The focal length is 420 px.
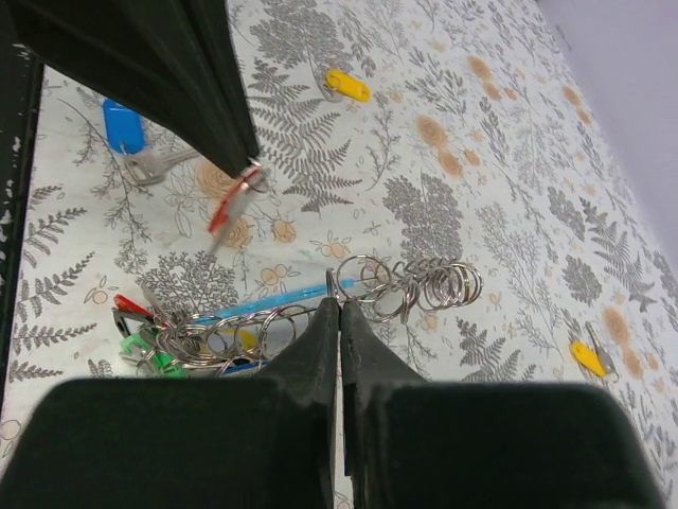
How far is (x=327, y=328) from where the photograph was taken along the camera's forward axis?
11.2 cm

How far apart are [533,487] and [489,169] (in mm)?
464

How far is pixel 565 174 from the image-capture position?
1.727ft

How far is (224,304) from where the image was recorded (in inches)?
10.26

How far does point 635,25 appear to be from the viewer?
24.13 inches

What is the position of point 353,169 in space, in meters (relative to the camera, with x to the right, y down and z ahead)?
(0.009, -0.078, 0.360)

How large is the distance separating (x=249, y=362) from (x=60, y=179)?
6.20 inches

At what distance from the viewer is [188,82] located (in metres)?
0.119

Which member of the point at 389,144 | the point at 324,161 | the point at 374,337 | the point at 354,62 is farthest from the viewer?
the point at 354,62

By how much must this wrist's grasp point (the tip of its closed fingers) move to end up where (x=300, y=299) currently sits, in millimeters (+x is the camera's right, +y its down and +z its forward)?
(-28, 9, 135)

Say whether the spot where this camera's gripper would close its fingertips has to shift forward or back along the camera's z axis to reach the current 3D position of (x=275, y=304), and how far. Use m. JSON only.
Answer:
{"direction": "forward", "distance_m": 0.126}

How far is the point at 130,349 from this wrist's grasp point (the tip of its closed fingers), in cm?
14.2

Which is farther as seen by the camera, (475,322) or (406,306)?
(475,322)

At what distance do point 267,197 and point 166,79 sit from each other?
0.186 m

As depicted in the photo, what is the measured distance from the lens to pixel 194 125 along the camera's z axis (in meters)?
0.136

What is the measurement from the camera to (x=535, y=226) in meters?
0.448

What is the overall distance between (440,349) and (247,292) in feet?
0.509

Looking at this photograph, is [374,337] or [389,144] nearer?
[374,337]

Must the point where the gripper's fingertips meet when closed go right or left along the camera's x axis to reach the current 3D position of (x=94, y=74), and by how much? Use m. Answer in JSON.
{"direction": "left", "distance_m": 0.081}

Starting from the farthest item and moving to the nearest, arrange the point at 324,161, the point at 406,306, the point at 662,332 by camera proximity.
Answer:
the point at 662,332
the point at 324,161
the point at 406,306

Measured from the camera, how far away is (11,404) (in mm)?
195

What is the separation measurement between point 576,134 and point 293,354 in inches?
25.10

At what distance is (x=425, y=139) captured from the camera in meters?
0.423

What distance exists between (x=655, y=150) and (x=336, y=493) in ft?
2.305

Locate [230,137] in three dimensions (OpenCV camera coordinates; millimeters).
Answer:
(-37, -40, 137)

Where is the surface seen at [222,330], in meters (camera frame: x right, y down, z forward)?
(-0.072, 0.043, 0.250)
